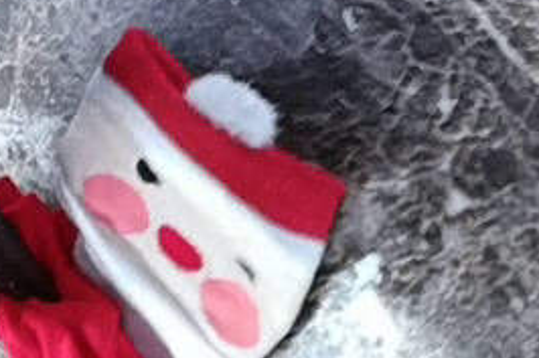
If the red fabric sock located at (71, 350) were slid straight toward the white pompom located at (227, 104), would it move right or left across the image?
Right
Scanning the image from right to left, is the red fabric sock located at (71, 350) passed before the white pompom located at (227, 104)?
No
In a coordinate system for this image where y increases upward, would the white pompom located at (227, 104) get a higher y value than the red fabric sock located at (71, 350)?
Yes
